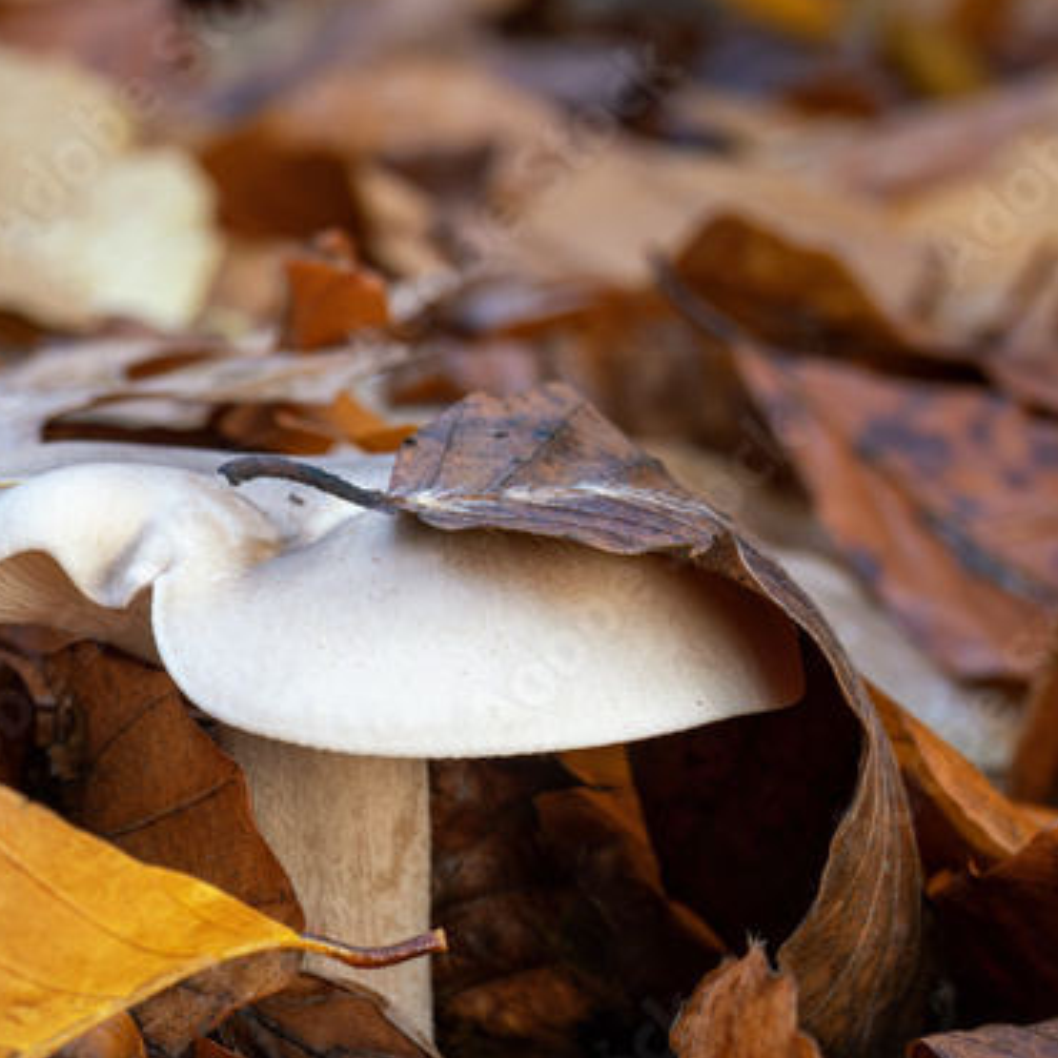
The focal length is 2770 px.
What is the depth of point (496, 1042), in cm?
22.2
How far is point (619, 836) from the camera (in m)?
0.23
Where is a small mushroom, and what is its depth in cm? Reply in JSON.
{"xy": [327, 641], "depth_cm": 17.9}
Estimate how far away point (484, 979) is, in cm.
22.5
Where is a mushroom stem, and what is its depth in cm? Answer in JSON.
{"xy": [350, 856], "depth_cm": 20.8}
